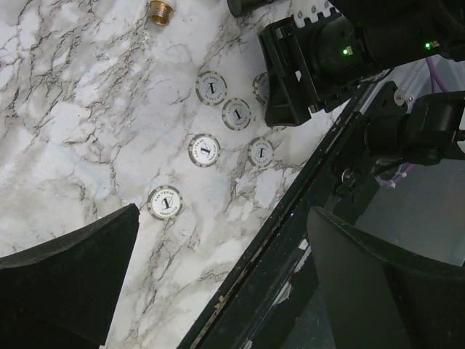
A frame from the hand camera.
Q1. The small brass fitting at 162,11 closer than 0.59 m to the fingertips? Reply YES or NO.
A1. YES

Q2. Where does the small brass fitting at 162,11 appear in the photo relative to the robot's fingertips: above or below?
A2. above

